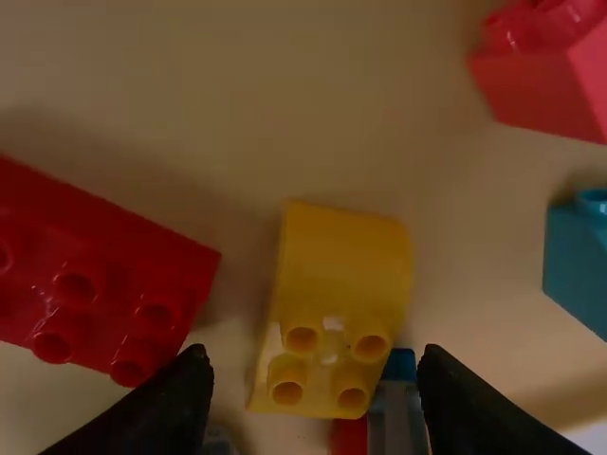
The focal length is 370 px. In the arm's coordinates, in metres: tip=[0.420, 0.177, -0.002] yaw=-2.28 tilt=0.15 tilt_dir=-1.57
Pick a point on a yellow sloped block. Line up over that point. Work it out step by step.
Yellow sloped block: pixel (346, 270)
Going straight down, the gripper lands at: (313, 365)
Offset right in the picture ≈ 0.007 m
Offset up in the picture ≈ 0.027 m
Picture right, in the arm's axes = (cos(yaw), sin(yaw)) = (cos(-2.28), sin(-2.28)) = (-0.651, -0.759)
Picture up, in the arm's axes = (-sin(yaw), cos(yaw)) = (0.759, -0.651)
Move = offset right × picture right + offset up × picture up = 0.007 × (-0.651, -0.759) + 0.027 × (0.759, -0.651) = (0.016, -0.023) m
Target = tip + move = (0.420, 0.177) + (0.016, -0.023) = (0.436, 0.154) m
Length of the move = √(0.016² + (-0.023)²) = 0.028 m
Lined up before the move (within 0.02 m)? 0.028 ≥ 0.02, so no
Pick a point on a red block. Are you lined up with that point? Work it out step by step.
Red block: pixel (94, 283)
Going straight down, the gripper lands at: (313, 365)
Offset right in the picture ≈ -0.045 m
Offset up in the picture ≈ 0.028 m
Picture right, in the arm's axes = (cos(yaw), sin(yaw)) = (cos(-2.28), sin(-2.28)) = (-0.651, -0.759)
Picture up, in the arm's axes = (-sin(yaw), cos(yaw)) = (0.759, -0.651)
Move = offset right × picture right + offset up × picture up = -0.045 × (-0.651, -0.759) + 0.028 × (0.759, -0.651) = (0.051, 0.016) m
Target = tip + move = (0.420, 0.177) + (0.051, 0.016) = (0.471, 0.193) m
Length of the move = √(0.051² + 0.016²) = 0.053 m
Lined up (within 0.02 m)? 0.053 ≥ 0.02, so no
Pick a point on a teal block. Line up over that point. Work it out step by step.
Teal block: pixel (579, 261)
Going straight down, the gripper lands at: (313, 365)
Offset right in the picture ≈ 0.071 m
Offset up in the picture ≈ 0.023 m
Picture right, in the arm's axes = (cos(yaw), sin(yaw)) = (cos(-2.28), sin(-2.28)) = (-0.651, -0.759)
Picture up, in the arm's axes = (-sin(yaw), cos(yaw)) = (0.759, -0.651)
Move = offset right × picture right + offset up × picture up = 0.071 × (-0.651, -0.759) + 0.023 × (0.759, -0.651) = (-0.029, -0.069) m
Target = tip + move = (0.420, 0.177) + (-0.029, -0.069) = (0.391, 0.108) m
Length of the move = √((-0.029)² + (-0.069)²) = 0.075 m
Lined up before the move (within 0.02 m)? 0.075 ≥ 0.02, so no
